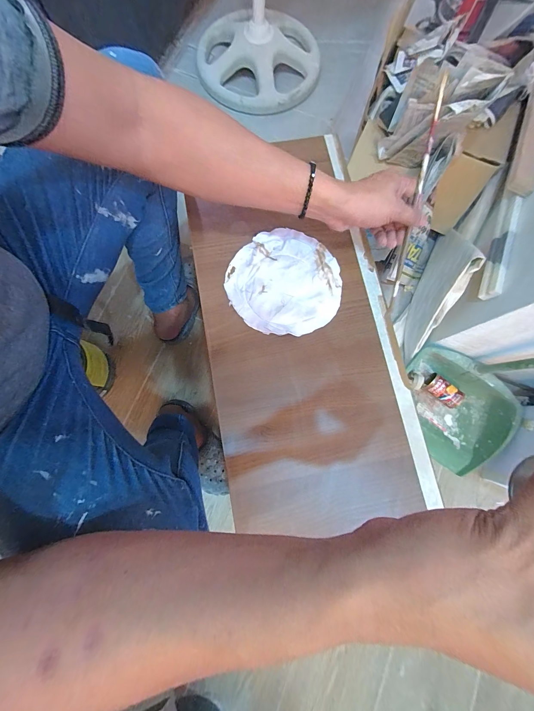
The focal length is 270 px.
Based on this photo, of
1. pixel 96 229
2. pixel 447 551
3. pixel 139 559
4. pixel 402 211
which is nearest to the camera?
pixel 447 551

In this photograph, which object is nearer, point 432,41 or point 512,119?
point 432,41

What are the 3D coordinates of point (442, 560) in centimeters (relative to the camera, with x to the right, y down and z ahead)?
(7.9, 9.2, 12.3)

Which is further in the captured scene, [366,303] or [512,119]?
[512,119]

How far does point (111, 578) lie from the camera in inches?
6.80

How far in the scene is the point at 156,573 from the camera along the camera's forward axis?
171 millimetres

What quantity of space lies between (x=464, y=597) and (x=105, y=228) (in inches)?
21.01

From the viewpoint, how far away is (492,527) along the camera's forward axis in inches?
4.89

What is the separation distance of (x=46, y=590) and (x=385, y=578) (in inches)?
8.02

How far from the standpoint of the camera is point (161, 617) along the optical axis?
153 mm

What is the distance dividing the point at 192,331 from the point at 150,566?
637 mm

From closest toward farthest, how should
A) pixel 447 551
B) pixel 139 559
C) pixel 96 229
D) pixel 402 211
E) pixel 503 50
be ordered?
pixel 447 551, pixel 139 559, pixel 402 211, pixel 96 229, pixel 503 50

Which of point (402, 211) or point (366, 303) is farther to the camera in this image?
point (366, 303)

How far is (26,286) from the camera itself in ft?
1.10

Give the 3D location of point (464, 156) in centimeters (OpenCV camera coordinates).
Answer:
(47.6, -48.0, 66.1)

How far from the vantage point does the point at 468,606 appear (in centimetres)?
11.5

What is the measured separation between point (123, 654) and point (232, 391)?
29.8cm

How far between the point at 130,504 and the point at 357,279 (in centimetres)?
44.3

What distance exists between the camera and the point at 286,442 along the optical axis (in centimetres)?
40.9

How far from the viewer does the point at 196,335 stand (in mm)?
767

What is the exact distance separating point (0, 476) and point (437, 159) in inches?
34.50

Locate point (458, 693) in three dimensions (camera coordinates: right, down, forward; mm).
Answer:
(415, 732, 594)

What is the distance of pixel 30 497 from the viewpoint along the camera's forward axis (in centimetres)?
26.9
